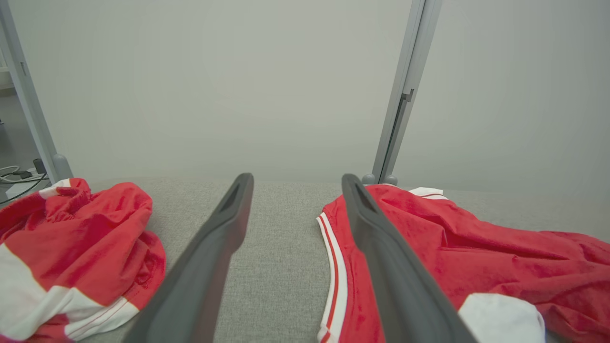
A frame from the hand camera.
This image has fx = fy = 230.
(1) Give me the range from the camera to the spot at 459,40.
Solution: 0.552 metres
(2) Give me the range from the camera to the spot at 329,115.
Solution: 0.633 metres
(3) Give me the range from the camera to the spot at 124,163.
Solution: 0.683 metres
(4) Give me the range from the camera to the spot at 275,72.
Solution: 0.581 metres
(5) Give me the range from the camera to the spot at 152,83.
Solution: 0.585 metres
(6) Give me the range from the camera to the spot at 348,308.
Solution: 0.193 metres
